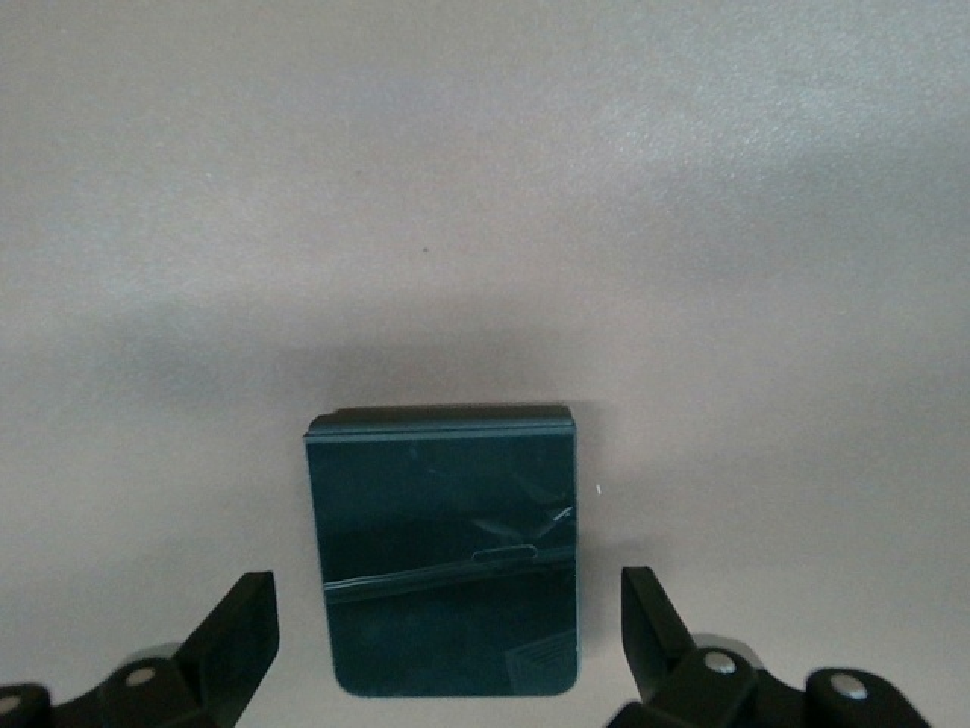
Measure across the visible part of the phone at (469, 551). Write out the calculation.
Physical size ≈ 6.9 cm
Opposite edges: (319, 554), (576, 550)
Apparent size = sqrt((576 - 319)^2 + (554 - 550)^2) = 257 px
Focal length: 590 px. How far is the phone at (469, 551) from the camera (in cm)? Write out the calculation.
Distance = focal length * physical size / apparent size = 590 * 6.9 / 257 = 15.8 cm
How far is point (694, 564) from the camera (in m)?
0.174
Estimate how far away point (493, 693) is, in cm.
16.8
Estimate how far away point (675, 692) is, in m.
0.096
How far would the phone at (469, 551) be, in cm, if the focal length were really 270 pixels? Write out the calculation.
Distance = focal length * physical size / apparent size = 270 * 6.9 / 257 = 7.2 cm
